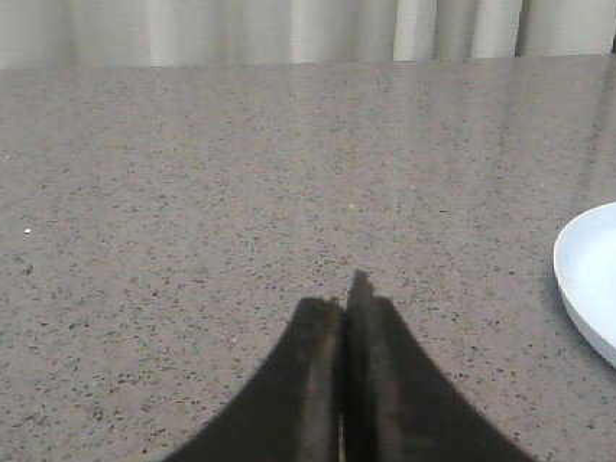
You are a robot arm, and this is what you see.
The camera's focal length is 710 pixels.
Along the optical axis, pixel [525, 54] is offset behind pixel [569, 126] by 16.1 cm.
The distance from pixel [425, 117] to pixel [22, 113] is 32.6 cm.
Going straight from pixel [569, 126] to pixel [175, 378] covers 40.2 cm.
